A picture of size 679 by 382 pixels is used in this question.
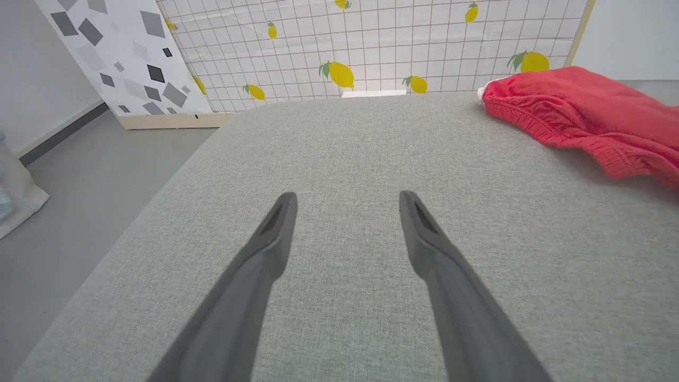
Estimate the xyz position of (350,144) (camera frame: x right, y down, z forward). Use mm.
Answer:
(15, -41, 295)

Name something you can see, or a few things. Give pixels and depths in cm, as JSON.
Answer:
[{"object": "garment", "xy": [583, 113], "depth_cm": 22.3}, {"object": "lemon-print grid panel", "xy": [372, 43], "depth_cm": 78.1}]

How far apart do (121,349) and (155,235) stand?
4.11 inches

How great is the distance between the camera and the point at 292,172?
0.28 m

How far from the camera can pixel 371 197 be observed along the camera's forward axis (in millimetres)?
232

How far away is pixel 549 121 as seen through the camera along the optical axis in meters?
0.24

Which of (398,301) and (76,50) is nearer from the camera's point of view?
(398,301)

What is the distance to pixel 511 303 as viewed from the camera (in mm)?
155

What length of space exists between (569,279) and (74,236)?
122.3cm

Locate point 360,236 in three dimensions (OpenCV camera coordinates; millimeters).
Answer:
(18, 44, 205)

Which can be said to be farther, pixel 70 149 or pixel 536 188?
pixel 70 149

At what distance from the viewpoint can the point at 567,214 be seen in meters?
0.19

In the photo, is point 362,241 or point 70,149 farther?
point 70,149

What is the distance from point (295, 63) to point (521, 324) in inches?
35.45

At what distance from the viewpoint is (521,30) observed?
2.248ft

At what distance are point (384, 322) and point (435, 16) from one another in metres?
0.81

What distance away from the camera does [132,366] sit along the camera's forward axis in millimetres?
168

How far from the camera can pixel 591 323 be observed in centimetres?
14.0
